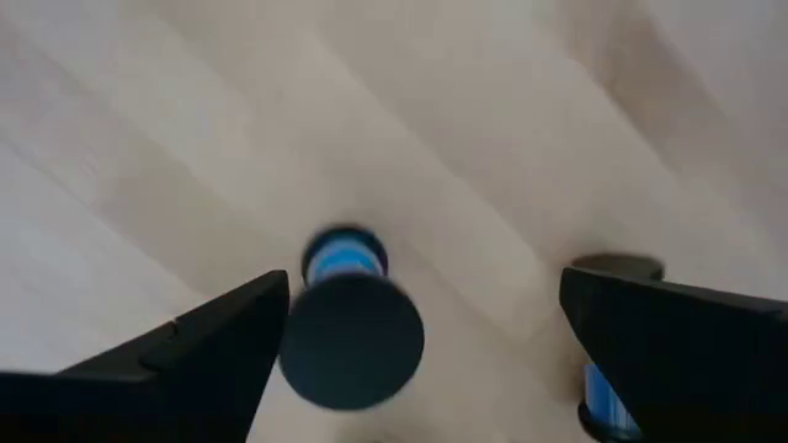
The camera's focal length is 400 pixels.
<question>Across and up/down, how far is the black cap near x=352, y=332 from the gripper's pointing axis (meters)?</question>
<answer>left 0.023, then down 0.022</answer>
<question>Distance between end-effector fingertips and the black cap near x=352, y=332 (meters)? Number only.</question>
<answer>0.034</answer>
